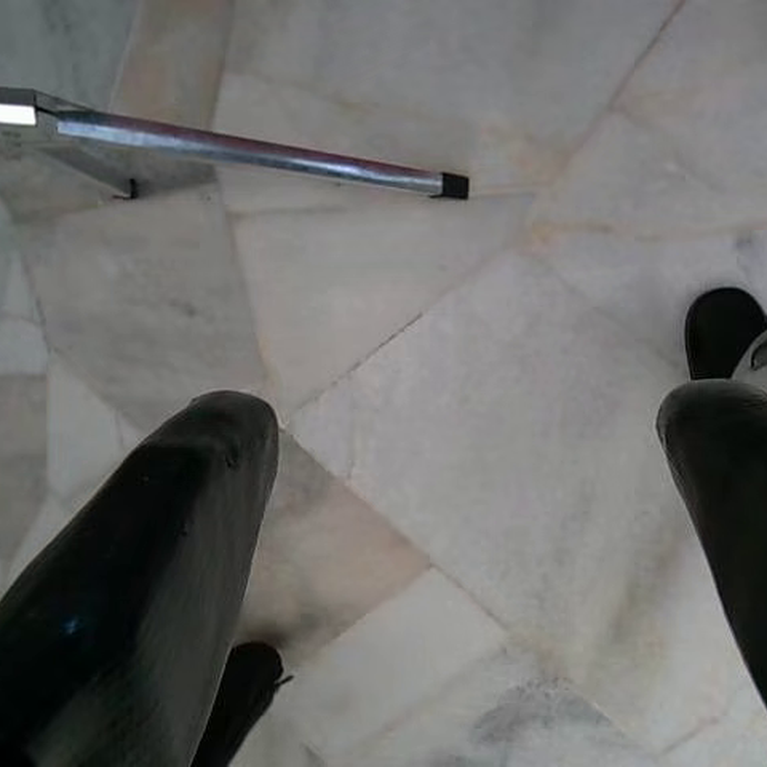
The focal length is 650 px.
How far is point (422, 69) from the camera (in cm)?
63.2
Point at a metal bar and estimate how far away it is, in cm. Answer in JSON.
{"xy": [112, 128], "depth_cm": 42.8}
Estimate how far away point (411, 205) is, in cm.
65.0
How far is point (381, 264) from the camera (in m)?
0.666
